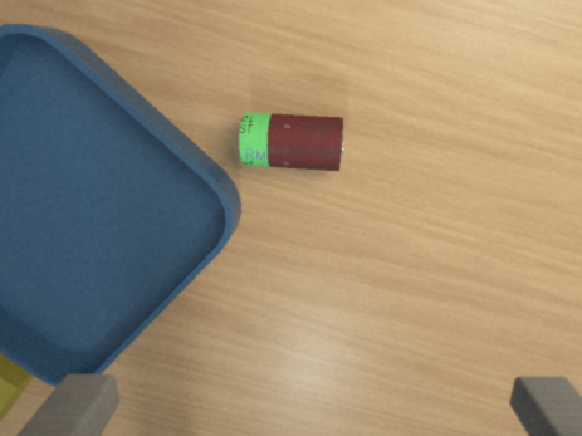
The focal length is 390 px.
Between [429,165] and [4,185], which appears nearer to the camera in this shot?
[429,165]

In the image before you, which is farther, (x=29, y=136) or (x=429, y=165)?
(x=29, y=136)

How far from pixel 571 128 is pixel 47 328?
0.428 meters

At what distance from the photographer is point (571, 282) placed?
276 millimetres

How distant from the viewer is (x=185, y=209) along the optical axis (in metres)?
0.290

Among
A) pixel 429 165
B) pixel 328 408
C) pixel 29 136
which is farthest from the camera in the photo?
pixel 328 408

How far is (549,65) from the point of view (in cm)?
23.1

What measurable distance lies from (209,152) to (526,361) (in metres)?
0.291

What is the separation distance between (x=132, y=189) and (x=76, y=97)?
6.9 centimetres

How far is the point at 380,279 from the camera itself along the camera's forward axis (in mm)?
294

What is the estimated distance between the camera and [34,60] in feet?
0.873

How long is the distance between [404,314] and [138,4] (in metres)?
0.280

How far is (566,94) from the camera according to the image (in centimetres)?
23.5

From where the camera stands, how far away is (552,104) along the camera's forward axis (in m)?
0.238

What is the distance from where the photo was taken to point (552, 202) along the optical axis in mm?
258

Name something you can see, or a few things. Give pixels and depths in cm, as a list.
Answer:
- tray (58, 206): 30.3 cm
- battery (291, 141): 23.3 cm

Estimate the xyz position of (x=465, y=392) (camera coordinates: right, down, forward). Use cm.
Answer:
(14.6, 14.6, 32.1)

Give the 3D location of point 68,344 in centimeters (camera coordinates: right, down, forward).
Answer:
(-19.6, 11.2, 35.1)
